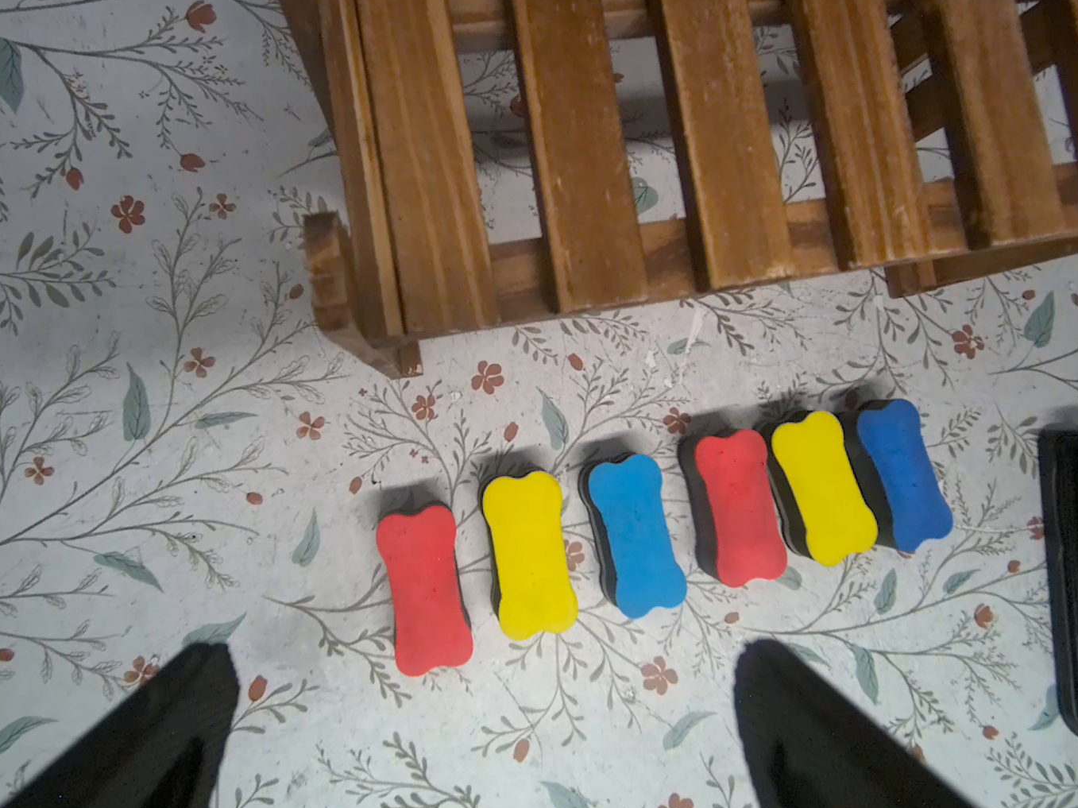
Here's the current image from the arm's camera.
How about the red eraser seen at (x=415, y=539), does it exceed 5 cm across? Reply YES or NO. NO.
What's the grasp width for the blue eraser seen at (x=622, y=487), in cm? Around 3.4 cm.
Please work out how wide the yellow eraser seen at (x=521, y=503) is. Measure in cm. Around 3.3 cm.
